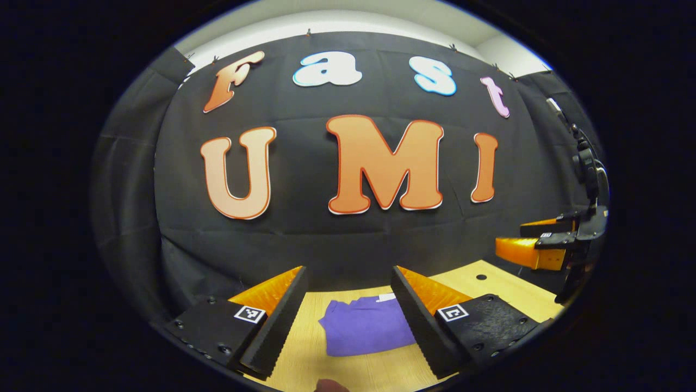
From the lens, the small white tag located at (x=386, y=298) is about 57 centimeters away.
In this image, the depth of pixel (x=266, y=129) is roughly 48 centimeters.
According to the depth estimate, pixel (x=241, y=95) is 47 centimeters from the camera.
